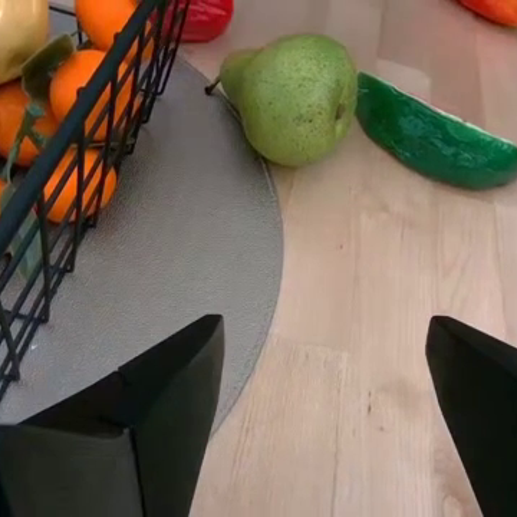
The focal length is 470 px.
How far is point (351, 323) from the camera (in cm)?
26.0
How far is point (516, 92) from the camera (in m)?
0.420
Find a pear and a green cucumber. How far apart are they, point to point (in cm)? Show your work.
Pear: at (287, 79), depth ≈ 25.9 cm
Green cucumber: at (457, 155), depth ≈ 31.5 cm
Offset across the image ≈ 12.0 cm
Depth offset = 31.5 - 25.9 = 5.6 cm
Straight-line distance = sqrt(offset across the image^2 + depth offset^2) = sqrt(12.0^2 + 5.6^2) = 13.2 cm
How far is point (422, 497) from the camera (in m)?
0.218
